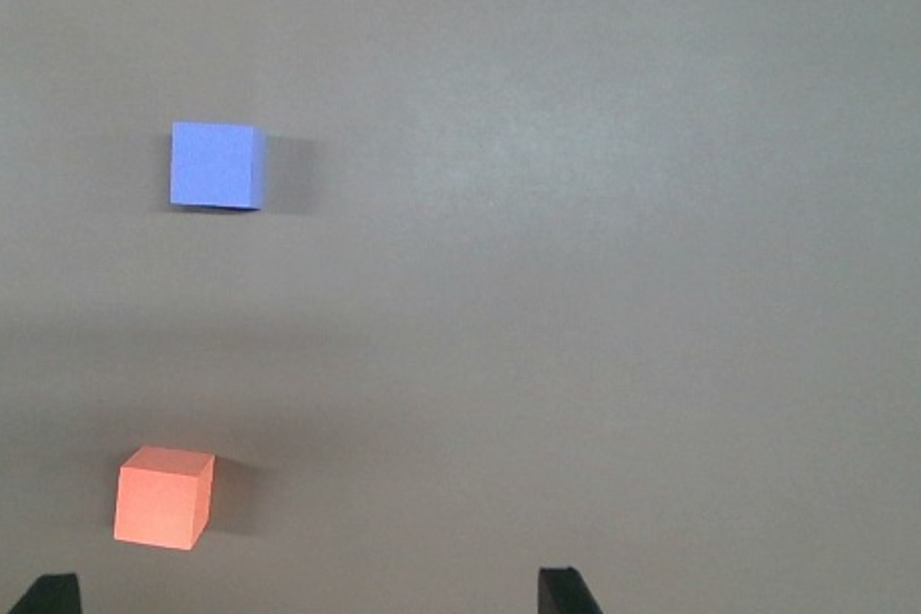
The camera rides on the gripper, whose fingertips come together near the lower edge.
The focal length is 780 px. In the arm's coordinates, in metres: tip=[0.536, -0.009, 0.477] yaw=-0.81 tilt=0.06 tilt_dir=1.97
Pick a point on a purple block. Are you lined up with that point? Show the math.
Purple block: at (211, 167)
Going straight down, the gripper lands at: (375, 318)
Gap right in the image ~ -0.118 m
Gap up in the image ~ 0.119 m
Image right, in the arm's axes = (cos(yaw), sin(yaw)) = (cos(-0.81), sin(-0.81)) = (0.689, -0.724)
Image up, in the arm's axes = (-sin(yaw), cos(yaw)) = (0.724, 0.689)
Move = gap right * image right + gap up * image up = -0.118 * (0.689, -0.724) + 0.119 * (0.724, 0.689) = (0.005, 0.167) m
Target = tip + move = (0.536, -0.009) + (0.005, 0.167) = (0.541, 0.158) m
Length of the move = sqrt(0.005**2 + 0.167**2) = 0.167 m
Lined up (within 0.02 m)? 0.167 >= 0.02, so no
